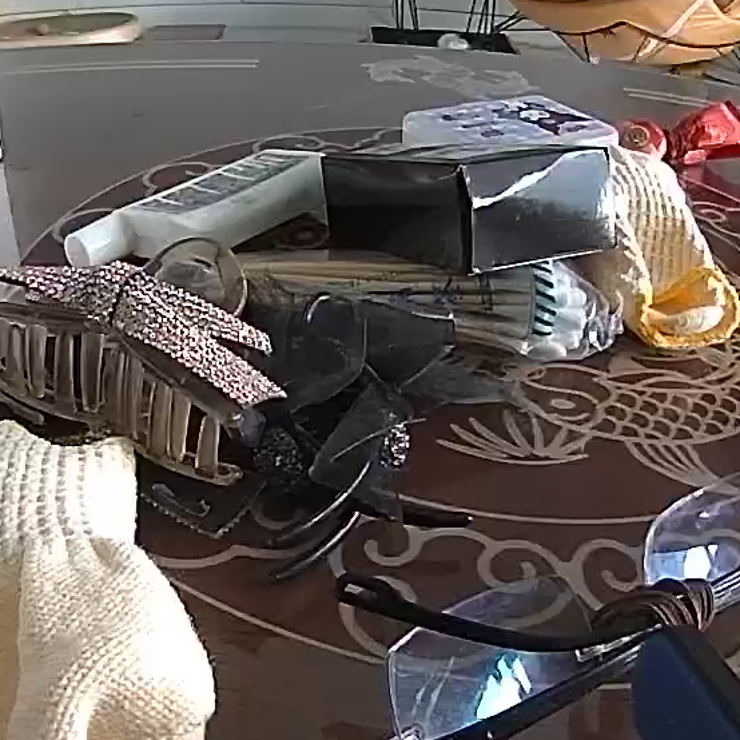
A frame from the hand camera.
Measured against the white container near (x=262, y=190), does the black box near (x=529, y=202) sit left or right in the frame?
right

Looking at this image, is the black box near (x=529, y=202) narrow enough for a gripper whose fingers open to 0.6 inches?
Nope

